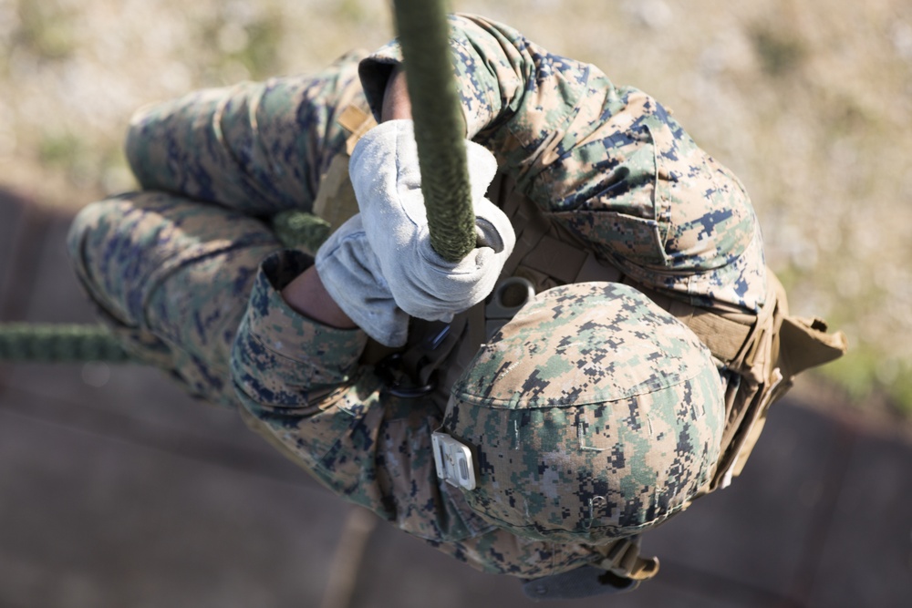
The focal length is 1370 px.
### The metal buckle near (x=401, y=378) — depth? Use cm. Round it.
approx. 153 cm

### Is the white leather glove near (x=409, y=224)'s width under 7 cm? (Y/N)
N

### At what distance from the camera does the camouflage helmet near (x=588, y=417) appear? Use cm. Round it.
approx. 130 cm

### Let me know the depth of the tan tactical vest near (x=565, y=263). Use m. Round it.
approx. 1.48 m

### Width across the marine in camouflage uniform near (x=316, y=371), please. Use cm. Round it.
approx. 54 cm

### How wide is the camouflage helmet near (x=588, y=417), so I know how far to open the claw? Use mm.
approx. 242 mm

